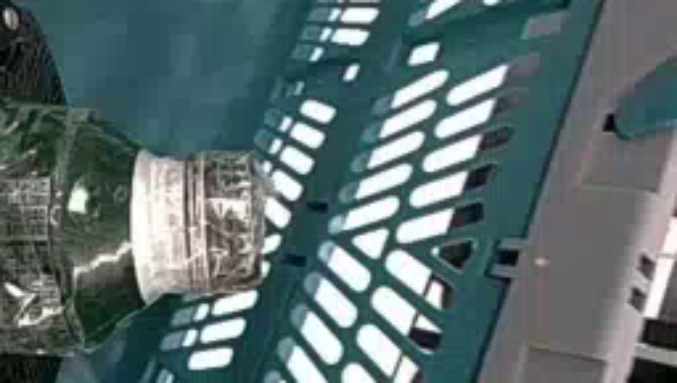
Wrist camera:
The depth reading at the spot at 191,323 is 28 cm.
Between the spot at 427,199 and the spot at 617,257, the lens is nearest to the spot at 617,257.
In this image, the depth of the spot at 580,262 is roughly 15 cm.
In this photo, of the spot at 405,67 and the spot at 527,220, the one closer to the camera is the spot at 527,220.
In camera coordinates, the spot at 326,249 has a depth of 22 cm.
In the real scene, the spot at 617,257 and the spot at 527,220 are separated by 3 cm, point to point.
